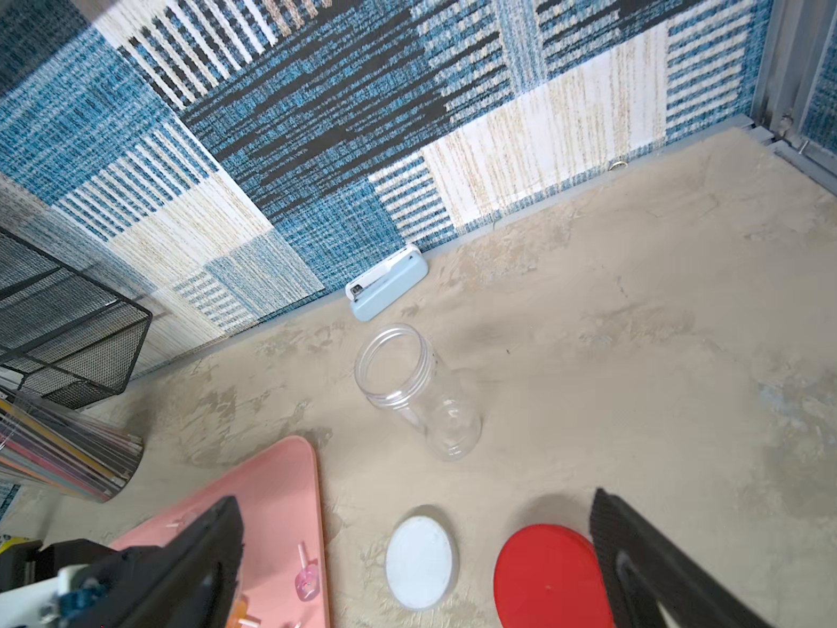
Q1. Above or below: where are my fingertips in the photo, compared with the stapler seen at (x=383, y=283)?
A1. The fingertips appear below the stapler seen at (x=383, y=283) in the photo.

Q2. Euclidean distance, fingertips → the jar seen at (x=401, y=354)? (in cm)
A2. I estimate 15.2 centimetres.

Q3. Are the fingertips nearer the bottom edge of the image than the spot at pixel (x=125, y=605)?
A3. No.

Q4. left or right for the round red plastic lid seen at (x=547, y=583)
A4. Pretty sure it's right.

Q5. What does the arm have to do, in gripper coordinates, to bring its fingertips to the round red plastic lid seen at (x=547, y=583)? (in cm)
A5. You'd move 7.4 centimetres to the right, 13.4 centimetres down and 6.0 centimetres forward.

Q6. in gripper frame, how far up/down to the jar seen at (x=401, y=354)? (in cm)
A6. The gripper's vertical error to the jar seen at (x=401, y=354), expressed in its own frame, is 4.3 centimetres down.

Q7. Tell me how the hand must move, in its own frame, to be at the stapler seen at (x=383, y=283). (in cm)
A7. The hand-frame displacement from the fingertips to the stapler seen at (x=383, y=283) is 4.6 centimetres to the left, 7.4 centimetres down and 34.5 centimetres forward.

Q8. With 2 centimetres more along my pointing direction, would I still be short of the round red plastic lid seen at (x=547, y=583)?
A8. Yes.

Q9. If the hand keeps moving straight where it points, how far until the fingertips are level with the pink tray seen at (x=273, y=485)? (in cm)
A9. Looks like 19.2 centimetres.

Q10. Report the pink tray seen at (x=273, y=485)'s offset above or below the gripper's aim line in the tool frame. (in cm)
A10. The up/down move of the end effector in its own frame that lines it up with the pink tray seen at (x=273, y=485) is 21.9 centimetres down.

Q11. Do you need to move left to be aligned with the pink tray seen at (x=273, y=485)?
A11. Yes.

